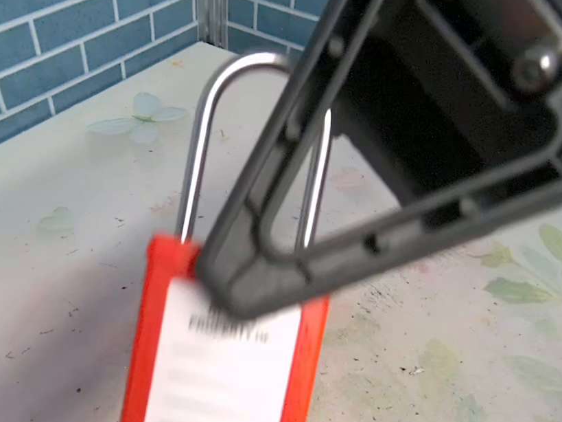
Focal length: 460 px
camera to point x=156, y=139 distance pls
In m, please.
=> 0.538
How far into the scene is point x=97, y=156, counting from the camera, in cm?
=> 50.4
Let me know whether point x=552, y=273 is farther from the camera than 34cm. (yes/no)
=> yes
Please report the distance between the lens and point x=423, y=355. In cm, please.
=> 35.1
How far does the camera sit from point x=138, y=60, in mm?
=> 693
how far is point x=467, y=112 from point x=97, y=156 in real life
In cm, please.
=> 47.0
